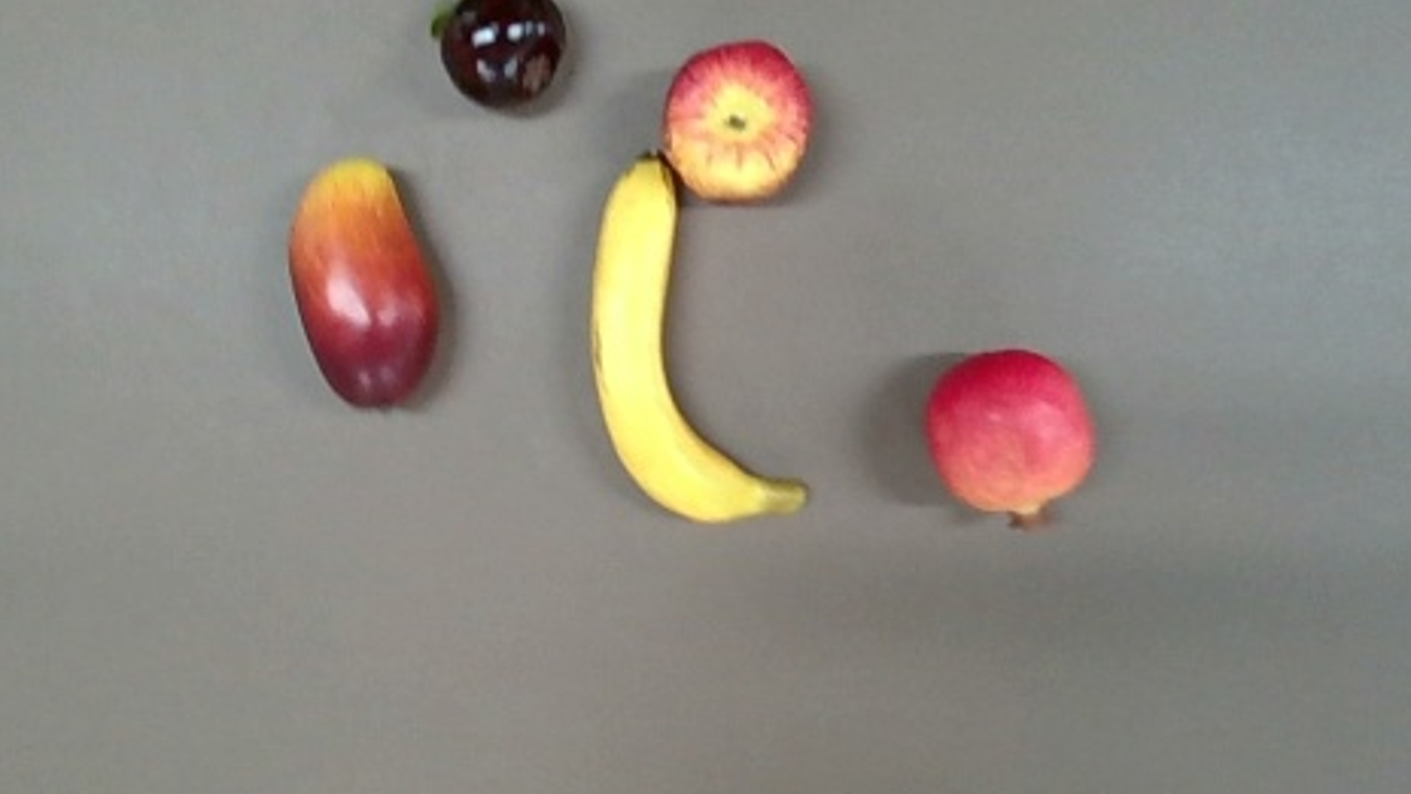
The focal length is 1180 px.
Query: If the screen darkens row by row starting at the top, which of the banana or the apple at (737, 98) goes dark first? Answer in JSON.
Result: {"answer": "the apple"}
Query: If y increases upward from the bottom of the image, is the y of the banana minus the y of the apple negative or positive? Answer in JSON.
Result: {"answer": "negative"}
